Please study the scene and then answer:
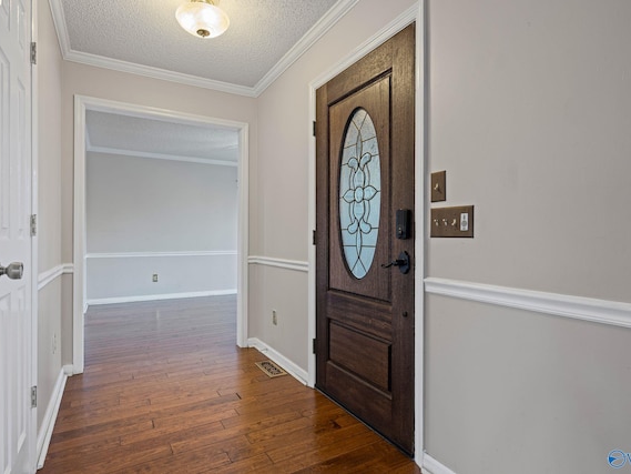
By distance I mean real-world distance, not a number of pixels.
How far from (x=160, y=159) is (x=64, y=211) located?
3518 mm

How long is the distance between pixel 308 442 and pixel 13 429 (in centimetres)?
126

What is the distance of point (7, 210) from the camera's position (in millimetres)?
1238

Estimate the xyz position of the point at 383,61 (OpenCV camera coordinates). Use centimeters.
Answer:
(36, -93, 192)

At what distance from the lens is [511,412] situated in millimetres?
1306

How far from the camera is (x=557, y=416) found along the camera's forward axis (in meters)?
1.17

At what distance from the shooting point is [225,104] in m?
3.43

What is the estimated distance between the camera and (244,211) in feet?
11.4

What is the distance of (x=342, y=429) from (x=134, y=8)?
9.26 feet

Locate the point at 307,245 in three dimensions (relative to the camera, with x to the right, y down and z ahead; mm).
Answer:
(-56, 65, 2630)

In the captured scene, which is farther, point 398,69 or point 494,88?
point 398,69

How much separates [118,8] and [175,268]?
4565mm

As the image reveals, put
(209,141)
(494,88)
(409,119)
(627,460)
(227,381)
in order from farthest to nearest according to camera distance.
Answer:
(209,141), (227,381), (409,119), (494,88), (627,460)

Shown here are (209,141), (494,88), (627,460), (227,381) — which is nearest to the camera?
(627,460)

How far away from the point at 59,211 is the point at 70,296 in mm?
687

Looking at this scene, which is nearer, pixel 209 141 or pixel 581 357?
pixel 581 357

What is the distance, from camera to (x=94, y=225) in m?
5.67

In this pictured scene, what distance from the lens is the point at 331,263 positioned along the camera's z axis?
2374mm

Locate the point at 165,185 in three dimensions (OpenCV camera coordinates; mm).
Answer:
(-2536, -865, 6158)

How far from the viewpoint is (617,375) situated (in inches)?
40.8

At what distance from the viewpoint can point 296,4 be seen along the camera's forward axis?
88.4 inches

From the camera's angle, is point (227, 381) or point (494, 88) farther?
point (227, 381)

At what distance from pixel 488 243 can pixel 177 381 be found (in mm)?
2363
